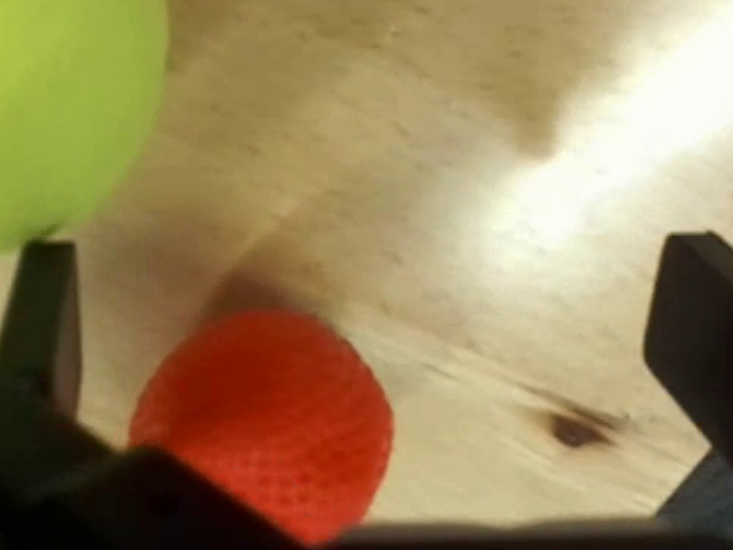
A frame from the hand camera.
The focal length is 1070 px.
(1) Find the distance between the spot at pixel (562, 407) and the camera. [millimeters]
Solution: 217 mm
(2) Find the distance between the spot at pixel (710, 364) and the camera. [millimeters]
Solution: 154 mm
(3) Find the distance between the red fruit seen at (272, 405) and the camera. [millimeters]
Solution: 168 mm
